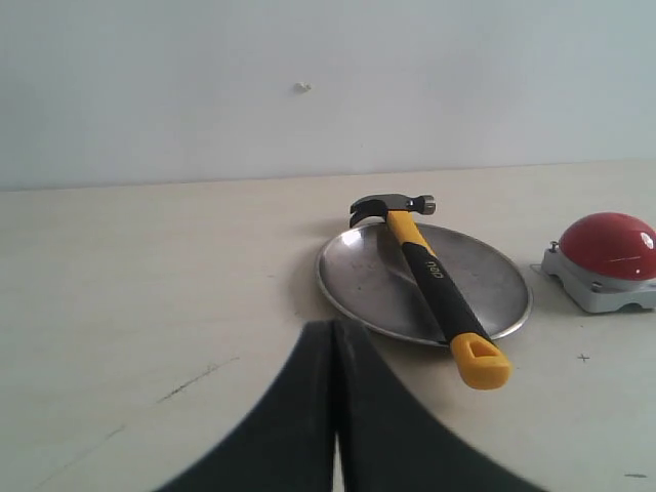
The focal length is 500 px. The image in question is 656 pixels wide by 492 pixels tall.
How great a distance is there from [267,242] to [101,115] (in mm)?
263

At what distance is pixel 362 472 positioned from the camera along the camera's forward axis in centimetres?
6.2

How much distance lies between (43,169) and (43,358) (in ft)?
1.075

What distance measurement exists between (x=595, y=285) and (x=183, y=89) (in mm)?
498

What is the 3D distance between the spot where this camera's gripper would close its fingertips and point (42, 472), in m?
0.285

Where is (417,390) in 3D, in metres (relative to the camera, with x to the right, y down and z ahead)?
(0.069, 0.125, 0.381)

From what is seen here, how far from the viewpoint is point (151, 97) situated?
2.026 feet

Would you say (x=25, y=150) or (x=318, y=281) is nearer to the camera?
(x=318, y=281)

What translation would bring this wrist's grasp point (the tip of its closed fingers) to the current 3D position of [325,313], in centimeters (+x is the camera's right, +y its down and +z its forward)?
(-0.2, 4.9, 33.5)

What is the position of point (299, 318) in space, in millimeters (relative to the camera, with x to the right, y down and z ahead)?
(-23, 84, 447)

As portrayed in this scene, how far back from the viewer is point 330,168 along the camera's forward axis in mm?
723

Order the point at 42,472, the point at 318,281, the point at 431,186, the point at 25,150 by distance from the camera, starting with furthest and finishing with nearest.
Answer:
the point at 431,186 > the point at 25,150 > the point at 318,281 > the point at 42,472

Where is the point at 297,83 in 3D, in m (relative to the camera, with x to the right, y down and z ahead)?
(-0.037, -0.179, 0.648)

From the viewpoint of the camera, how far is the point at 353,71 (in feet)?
2.148

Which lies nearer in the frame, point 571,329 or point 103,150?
point 571,329

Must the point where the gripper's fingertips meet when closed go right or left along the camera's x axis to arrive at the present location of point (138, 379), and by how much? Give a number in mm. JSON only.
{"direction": "left", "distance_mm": 141}

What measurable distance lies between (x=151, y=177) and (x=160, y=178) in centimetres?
1.2

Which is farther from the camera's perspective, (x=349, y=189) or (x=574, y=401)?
(x=349, y=189)

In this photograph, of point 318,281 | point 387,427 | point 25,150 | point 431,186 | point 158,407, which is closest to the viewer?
point 387,427

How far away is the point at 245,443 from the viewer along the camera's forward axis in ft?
0.228

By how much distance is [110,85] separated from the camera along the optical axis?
0.600 metres

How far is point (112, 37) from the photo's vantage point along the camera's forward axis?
57.3 centimetres

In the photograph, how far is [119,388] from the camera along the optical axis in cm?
36.9

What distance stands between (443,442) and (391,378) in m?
0.020

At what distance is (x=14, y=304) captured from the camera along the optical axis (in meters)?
0.445

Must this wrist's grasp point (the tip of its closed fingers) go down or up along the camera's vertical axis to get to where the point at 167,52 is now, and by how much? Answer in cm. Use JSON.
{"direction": "up", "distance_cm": 23.1}
